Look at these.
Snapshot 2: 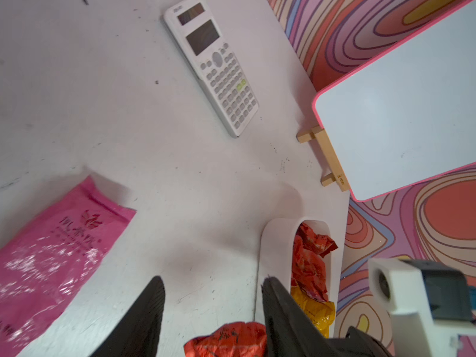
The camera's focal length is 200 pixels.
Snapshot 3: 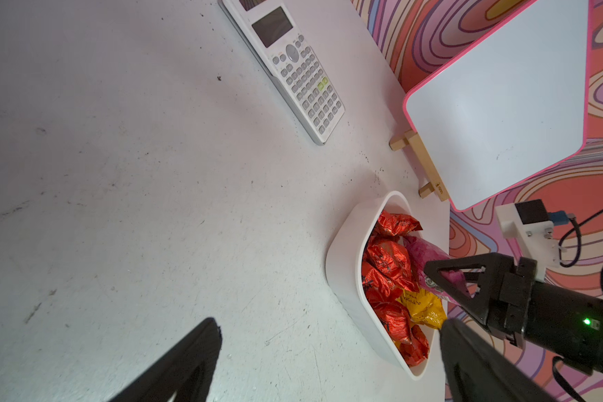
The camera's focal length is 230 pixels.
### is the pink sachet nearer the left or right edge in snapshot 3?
Right

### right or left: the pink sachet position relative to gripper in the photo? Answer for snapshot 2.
Left

